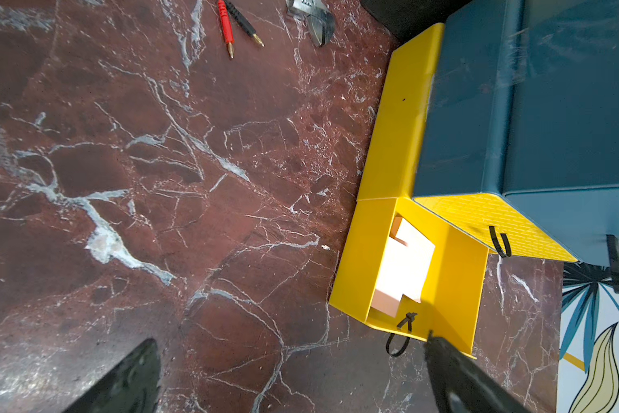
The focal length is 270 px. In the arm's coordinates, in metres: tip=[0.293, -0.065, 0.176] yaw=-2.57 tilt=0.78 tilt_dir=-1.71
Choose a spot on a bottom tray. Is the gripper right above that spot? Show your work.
Bottom tray: at (368, 247)
Going straight down, the gripper lands at: (190, 274)
Gap right in the picture: about 0.162 m
Gap up in the picture: about 0.016 m
Picture right, in the arm's axes = (cos(yaw), sin(yaw)) = (cos(-2.57), sin(-2.57)) = (-0.841, -0.541)
Picture up, in the arm's axes = (-sin(yaw), cos(yaw)) = (0.541, -0.841)
Move = gap right * picture right + gap up * picture up = 0.162 * (-0.841, -0.541) + 0.016 * (0.541, -0.841) = (-0.128, -0.101) m
New position = tip + move = (0.293, -0.065) + (-0.128, -0.101) = (0.165, -0.166) m
Distance to move = sqrt((-0.128)^2 + (-0.101)^2) = 0.163 m
Lined up (within 0.02 m)? 0.163 >= 0.02, so no
